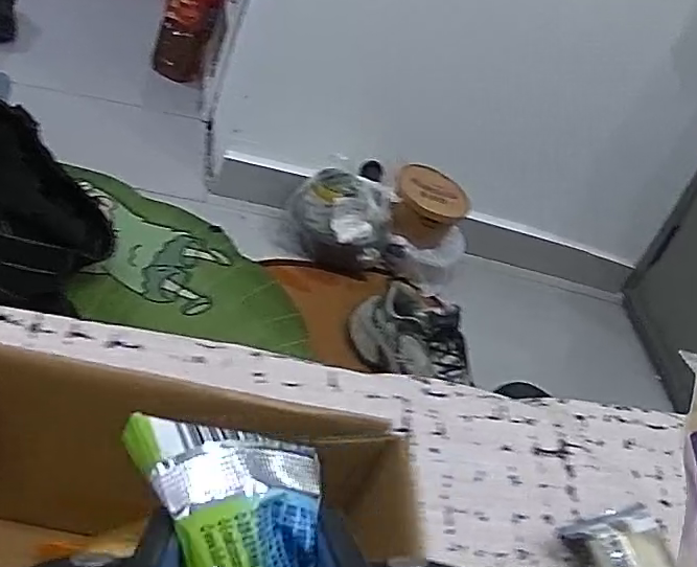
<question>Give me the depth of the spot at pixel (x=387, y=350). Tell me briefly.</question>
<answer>That's 3.6 ft.</answer>
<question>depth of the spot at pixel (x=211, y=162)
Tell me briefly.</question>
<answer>4.7 ft, roughly.</answer>
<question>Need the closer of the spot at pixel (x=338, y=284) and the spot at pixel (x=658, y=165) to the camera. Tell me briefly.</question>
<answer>The nearer one is the spot at pixel (x=338, y=284).</answer>
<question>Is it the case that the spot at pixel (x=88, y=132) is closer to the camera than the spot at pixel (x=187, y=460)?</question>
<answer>Nope.</answer>
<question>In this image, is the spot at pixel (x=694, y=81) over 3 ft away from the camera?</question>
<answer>Yep.</answer>
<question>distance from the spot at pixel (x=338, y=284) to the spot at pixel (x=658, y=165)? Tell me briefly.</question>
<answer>approx 2.4 ft</answer>
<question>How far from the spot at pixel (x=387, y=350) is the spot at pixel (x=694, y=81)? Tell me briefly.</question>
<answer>It's about 2.8 ft.</answer>
